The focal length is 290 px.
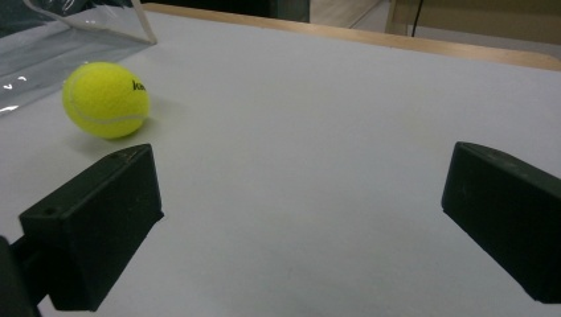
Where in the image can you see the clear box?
(80,25)

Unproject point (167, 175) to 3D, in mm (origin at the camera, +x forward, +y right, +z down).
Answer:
(231, -91, 14)

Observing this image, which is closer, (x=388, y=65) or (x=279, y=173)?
(x=279, y=173)

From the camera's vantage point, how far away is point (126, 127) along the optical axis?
0.830 ft

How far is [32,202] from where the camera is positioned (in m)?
0.217

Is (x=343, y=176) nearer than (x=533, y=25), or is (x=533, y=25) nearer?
(x=343, y=176)

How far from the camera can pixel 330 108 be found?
28.5 centimetres

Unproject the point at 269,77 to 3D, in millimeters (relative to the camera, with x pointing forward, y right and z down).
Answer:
(341, -13, -96)

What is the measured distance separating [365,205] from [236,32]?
0.367 m

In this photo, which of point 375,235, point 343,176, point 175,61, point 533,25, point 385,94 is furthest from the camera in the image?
point 533,25

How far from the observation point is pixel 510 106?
0.269m

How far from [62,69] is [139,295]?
1.223 feet

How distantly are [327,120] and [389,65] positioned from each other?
13.6 cm

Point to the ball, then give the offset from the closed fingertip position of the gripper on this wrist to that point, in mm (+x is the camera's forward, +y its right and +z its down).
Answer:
[105, 99], offset (118, -150, -54)

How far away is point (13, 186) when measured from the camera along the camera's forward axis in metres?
0.231

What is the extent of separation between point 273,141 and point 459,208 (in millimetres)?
183

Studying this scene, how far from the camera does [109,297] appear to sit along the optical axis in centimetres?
16.3

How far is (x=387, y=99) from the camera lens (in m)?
0.291

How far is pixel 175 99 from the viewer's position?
0.316 m
